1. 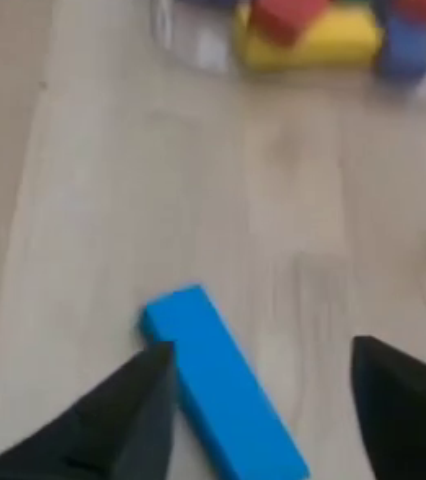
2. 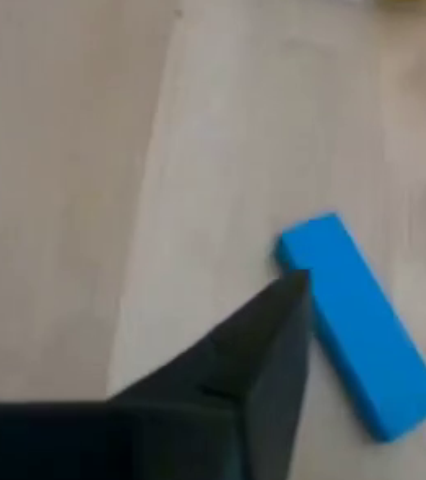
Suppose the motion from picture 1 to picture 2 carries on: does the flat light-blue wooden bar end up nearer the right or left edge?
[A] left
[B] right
B
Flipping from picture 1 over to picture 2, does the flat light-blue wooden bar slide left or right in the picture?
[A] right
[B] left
A
